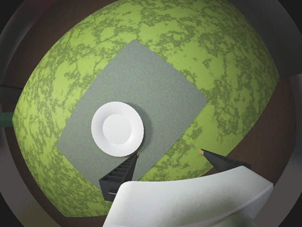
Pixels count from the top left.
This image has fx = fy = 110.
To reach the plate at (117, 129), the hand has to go left.
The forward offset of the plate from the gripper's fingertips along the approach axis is 13.7 cm.
